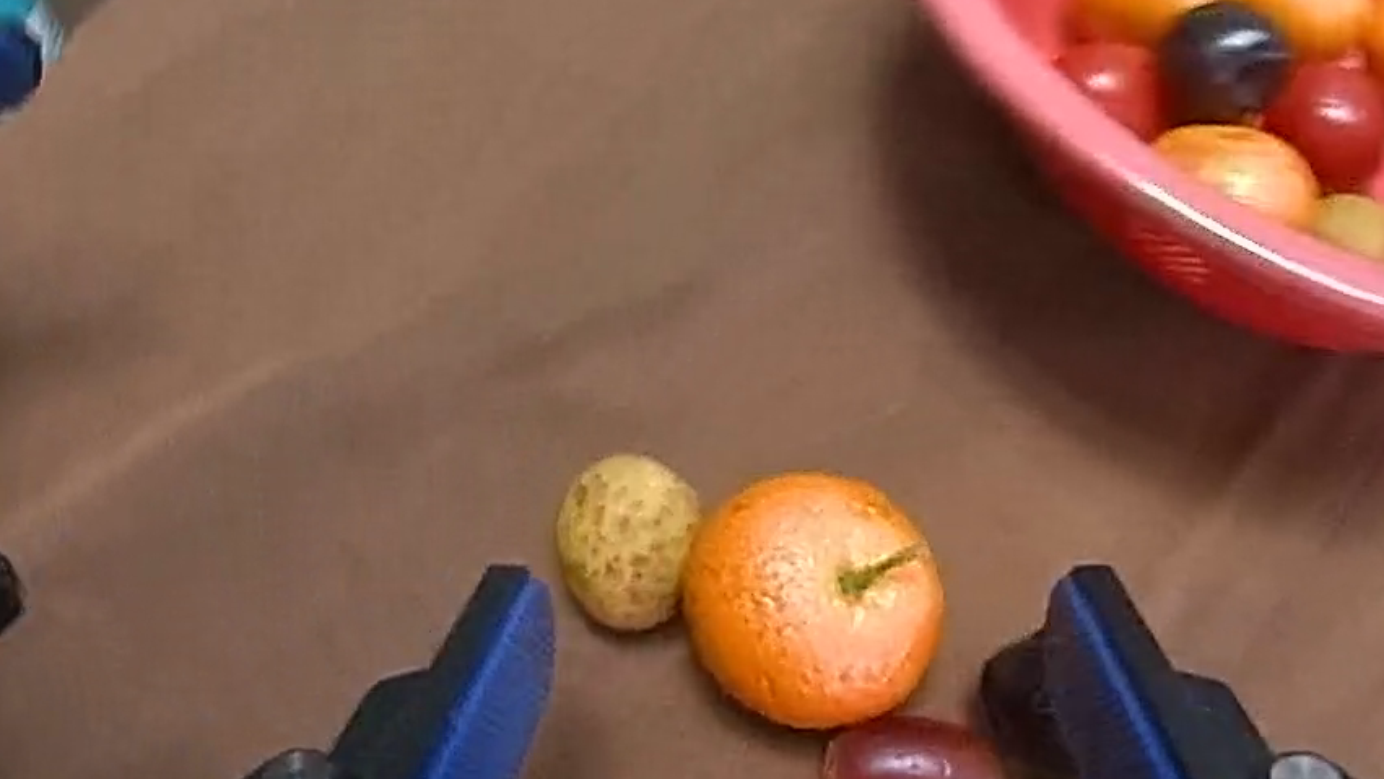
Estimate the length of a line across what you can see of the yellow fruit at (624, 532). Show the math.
Physical span ≈ 2.9 cm
Opposite edges: (599, 626), (645, 455)
Span in pixels = sqrt((645 - 599)^2 + (626 - 455)^2) = 177 px
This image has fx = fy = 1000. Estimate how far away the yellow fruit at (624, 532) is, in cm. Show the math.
Depth = focal length * physical span / span in pixels = 1000 * 2.9 / 177 = 16.4 cm
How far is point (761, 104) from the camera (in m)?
0.230
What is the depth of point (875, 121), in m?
0.227
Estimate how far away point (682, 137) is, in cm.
22.4
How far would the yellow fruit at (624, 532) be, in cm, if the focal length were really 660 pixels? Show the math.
Depth = focal length * physical span / span in pixels = 660 * 2.9 / 177 = 10.8 cm
